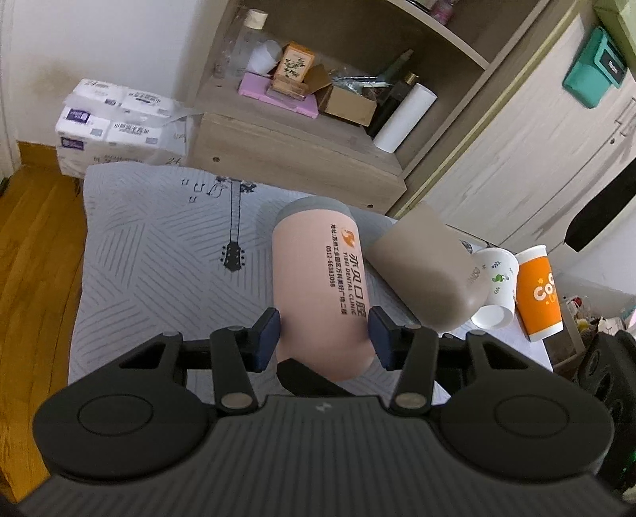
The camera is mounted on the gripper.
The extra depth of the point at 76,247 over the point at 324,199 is 55.4 cm.
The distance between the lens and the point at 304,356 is 14.0 cm.
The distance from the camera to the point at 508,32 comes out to 37.1 cm.
